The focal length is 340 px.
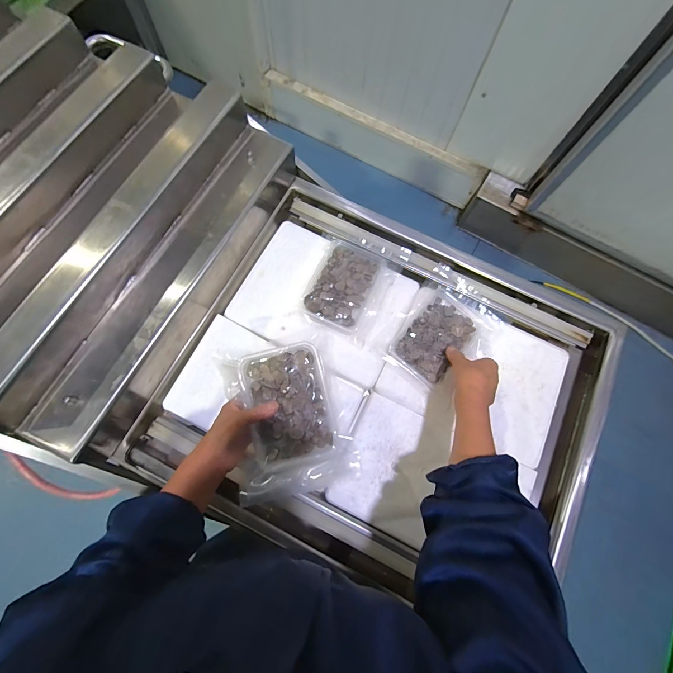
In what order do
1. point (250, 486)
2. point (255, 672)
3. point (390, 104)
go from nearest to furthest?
point (255, 672) < point (250, 486) < point (390, 104)

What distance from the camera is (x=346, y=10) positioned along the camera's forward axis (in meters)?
1.193

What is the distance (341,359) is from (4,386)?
17.38 inches

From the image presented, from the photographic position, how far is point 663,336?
57.92 inches

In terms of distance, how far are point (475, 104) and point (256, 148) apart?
1042mm

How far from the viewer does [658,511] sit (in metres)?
1.426

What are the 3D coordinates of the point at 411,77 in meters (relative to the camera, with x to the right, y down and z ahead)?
(0.278, -0.964, 1.250)

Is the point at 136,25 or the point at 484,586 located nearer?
the point at 484,586

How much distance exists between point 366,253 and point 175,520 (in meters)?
0.503

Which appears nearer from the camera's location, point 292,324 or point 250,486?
point 250,486

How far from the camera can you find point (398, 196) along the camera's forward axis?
170.1 centimetres

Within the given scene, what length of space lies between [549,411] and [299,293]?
477 mm

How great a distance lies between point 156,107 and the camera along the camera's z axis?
1.985 feet

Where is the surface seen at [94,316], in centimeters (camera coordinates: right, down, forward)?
(-34.5, -2.8, 47.9)

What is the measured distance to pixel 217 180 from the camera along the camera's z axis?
56.9 centimetres

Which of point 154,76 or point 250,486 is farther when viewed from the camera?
point 154,76

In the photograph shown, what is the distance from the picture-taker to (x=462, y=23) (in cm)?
104.1

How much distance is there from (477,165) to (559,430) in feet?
3.930

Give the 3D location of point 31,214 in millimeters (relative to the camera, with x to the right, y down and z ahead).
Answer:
(-462, -185, 507)

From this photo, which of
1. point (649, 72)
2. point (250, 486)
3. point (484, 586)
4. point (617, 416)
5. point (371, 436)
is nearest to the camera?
point (484, 586)

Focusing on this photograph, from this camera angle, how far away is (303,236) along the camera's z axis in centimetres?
63.9

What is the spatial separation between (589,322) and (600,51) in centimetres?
87.6

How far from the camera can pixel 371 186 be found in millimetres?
1737
